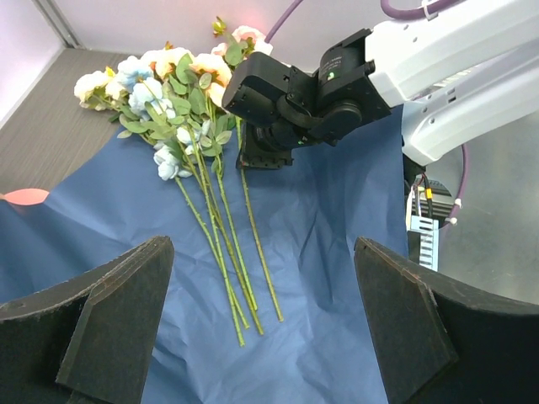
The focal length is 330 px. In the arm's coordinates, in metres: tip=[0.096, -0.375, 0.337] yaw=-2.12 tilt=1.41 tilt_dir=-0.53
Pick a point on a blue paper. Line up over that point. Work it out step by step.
Blue paper: pixel (339, 194)
Where the gripper would land: (290, 342)
Error right in the image ≈ 0.072 m
Error up in the image ≈ 0.166 m
Image right, in the arm's axes = (cos(yaw), sin(yaw)) = (cos(-2.12), sin(-2.12)) = (-0.522, -0.853)
Image up, in the arm's axes = (-sin(yaw), cos(yaw)) = (0.853, -0.522)
Move = error right × image right + error up × image up = 0.072 × (-0.522, -0.853) + 0.166 × (0.853, -0.522) = (0.104, -0.148) m
Goal = tip + move = (0.096, -0.375) + (0.104, -0.148) = (0.200, -0.523) m
Distance to move = √(0.104² + (-0.148)²) = 0.181 m
Lined up before moving (within 0.02 m)? 0.181 ≥ 0.02, so no
